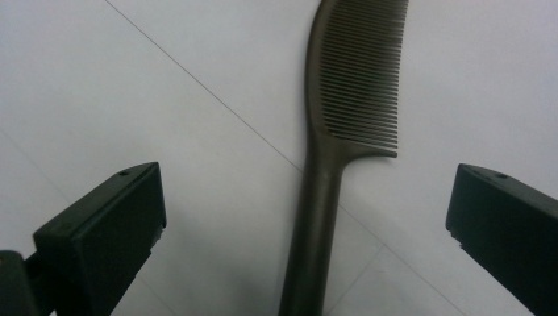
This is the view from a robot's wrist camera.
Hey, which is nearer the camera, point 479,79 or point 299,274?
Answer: Point 299,274.
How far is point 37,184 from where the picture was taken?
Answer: 14.8 cm.
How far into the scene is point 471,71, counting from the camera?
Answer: 15.7 cm.
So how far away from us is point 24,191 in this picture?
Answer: 14.8 cm.
